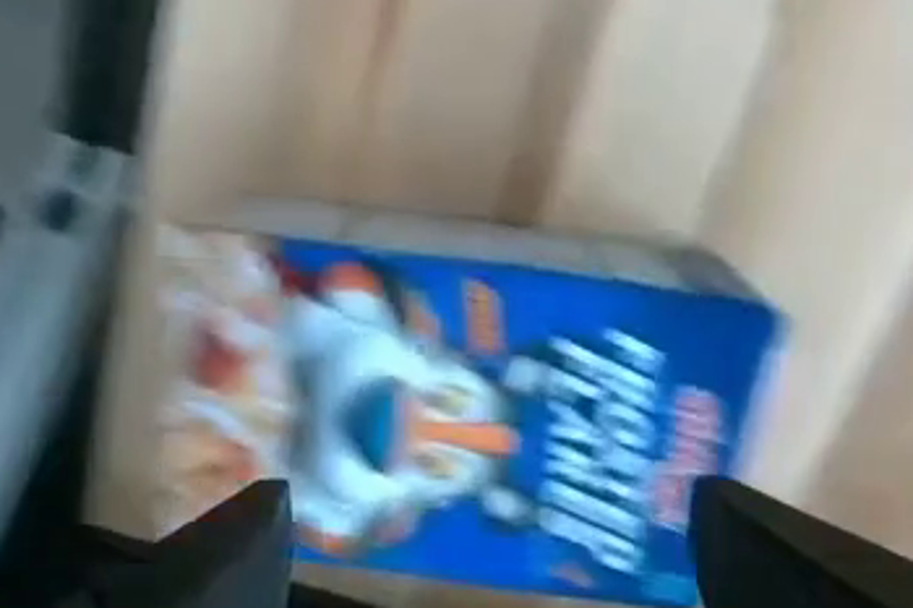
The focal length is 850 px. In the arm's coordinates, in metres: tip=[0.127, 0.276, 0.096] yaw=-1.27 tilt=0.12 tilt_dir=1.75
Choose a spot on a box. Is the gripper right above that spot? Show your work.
Box: pixel (483, 379)
Going straight down, the gripper lands at: (506, 373)
Offset right in the image ≈ -0.004 m
Offset up in the image ≈ -0.001 m
Image right, in the arm's axes = (cos(yaw), sin(yaw)) = (cos(-1.27), sin(-1.27)) = (0.296, -0.955)
Image up, in the arm's axes = (-sin(yaw), cos(yaw)) = (0.955, 0.296)
Move = offset right × image right + offset up × image up = -0.004 × (0.296, -0.955) + (-0.001) × (0.955, 0.296) = (-0.002, 0.004) m
Goal = tip + move = (0.127, 0.276) + (-0.002, 0.004) = (0.125, 0.280) m
Distance to move = √((-0.002)² + 0.004²) = 0.004 m
Lined up (within 0.02 m)? 0.004 < 0.02, so yes
